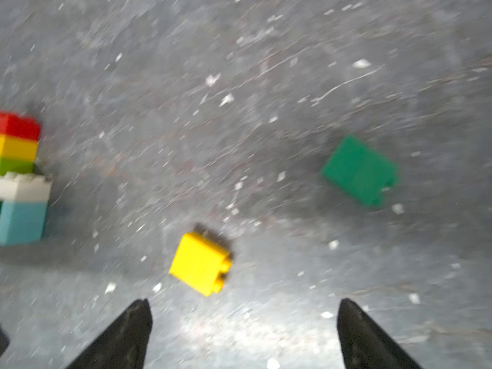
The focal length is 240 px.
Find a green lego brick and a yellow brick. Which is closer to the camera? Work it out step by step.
Green lego brick: pixel (361, 171), depth ≈ 16.8 cm
Yellow brick: pixel (200, 264), depth ≈ 19.3 cm
Comparison: 16.8 < 19.3
Closer to the camera: green lego brick
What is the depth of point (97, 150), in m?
0.25
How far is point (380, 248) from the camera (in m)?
0.17
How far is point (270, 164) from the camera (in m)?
0.20
